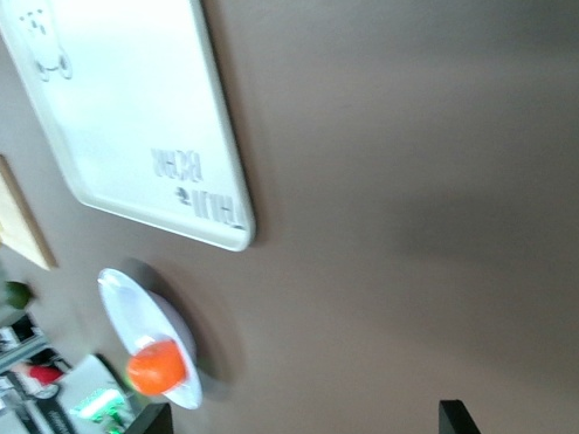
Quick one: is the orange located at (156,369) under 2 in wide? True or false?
False

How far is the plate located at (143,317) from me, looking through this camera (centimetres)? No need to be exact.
About 65 cm.

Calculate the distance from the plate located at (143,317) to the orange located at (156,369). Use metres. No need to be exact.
It's about 0.11 m.

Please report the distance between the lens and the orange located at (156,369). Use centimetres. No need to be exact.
About 57 cm from the camera.

